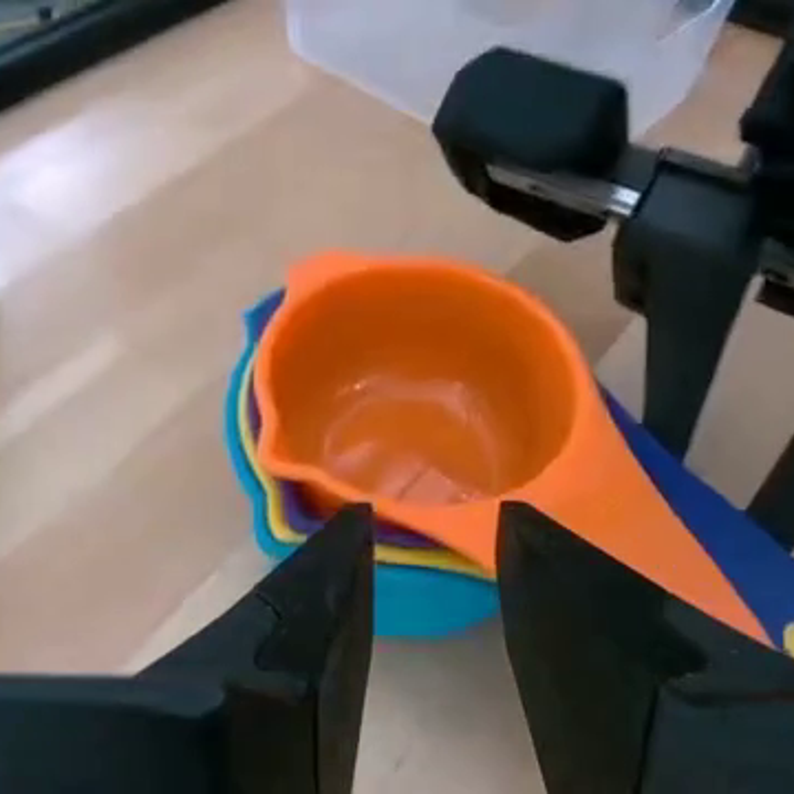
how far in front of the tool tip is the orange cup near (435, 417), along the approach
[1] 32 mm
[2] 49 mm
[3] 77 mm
[3] 77 mm
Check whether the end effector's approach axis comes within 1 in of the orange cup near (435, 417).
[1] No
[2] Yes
[2] Yes
